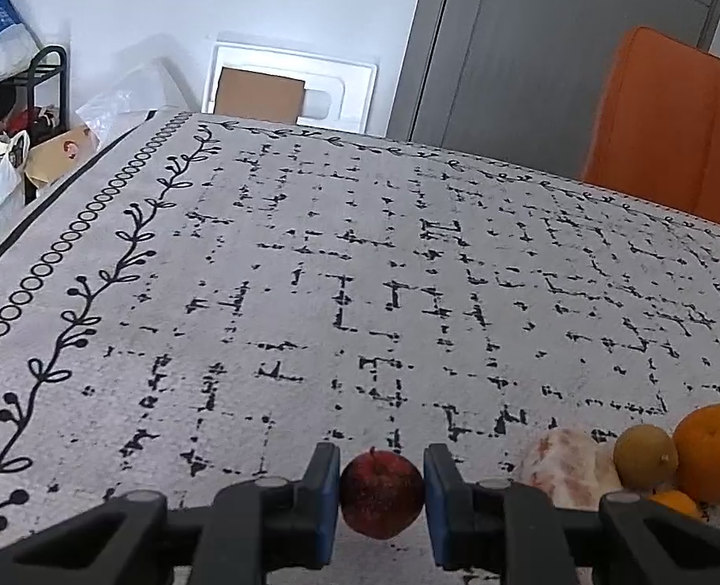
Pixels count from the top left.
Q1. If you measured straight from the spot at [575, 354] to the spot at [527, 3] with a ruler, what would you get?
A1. 148.8 cm

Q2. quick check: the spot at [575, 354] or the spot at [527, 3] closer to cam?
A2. the spot at [575, 354]

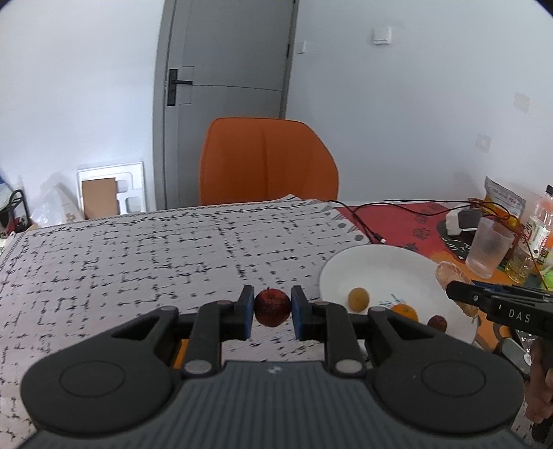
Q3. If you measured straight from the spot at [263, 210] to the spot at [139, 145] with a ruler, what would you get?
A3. 128.7 cm

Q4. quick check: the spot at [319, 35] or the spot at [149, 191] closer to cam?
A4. the spot at [319, 35]

